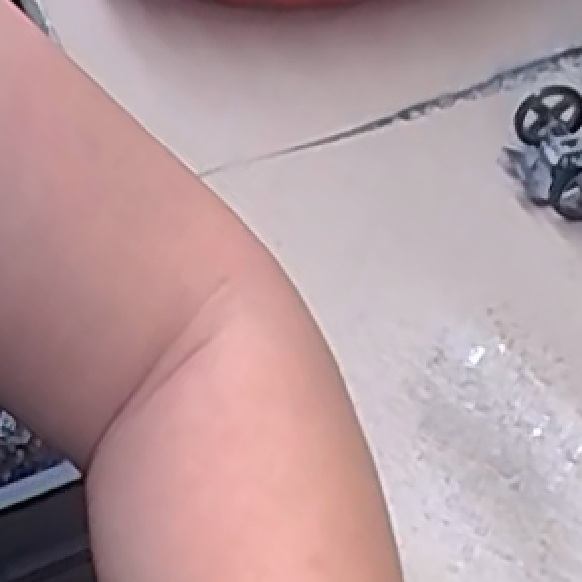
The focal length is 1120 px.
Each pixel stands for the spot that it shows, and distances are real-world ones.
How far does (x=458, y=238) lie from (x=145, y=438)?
18.4 cm

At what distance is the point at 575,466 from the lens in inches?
13.67

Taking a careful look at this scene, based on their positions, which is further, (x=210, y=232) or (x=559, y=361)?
(x=559, y=361)

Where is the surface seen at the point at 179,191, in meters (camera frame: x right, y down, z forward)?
(-0.031, -0.027, 0.305)

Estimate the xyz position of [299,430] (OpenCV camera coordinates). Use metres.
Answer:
(0.002, 0.037, 0.298)

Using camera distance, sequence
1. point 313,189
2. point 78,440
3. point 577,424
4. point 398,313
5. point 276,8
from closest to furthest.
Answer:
1. point 78,440
2. point 577,424
3. point 398,313
4. point 313,189
5. point 276,8

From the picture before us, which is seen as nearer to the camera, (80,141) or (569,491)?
(80,141)

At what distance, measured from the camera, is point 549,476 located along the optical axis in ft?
1.138

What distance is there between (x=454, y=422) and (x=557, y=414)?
0.107 ft

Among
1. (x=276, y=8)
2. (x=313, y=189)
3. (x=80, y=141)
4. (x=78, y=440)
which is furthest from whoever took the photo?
(x=276, y=8)

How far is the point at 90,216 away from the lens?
282 millimetres

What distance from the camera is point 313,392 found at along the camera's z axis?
309 millimetres

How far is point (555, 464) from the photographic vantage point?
350 mm

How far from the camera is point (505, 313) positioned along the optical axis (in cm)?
38.9

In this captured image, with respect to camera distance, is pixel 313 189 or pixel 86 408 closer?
pixel 86 408

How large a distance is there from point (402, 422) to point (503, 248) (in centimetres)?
9.4

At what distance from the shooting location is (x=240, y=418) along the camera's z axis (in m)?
0.290

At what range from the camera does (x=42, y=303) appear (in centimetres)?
28.4

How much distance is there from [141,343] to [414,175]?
0.201 m

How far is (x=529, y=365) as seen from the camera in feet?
1.229

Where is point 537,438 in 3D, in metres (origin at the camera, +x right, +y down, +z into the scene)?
(0.077, 0.046, 0.356)

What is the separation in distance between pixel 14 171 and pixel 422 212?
0.698 feet

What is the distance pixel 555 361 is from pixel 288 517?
5.30 inches
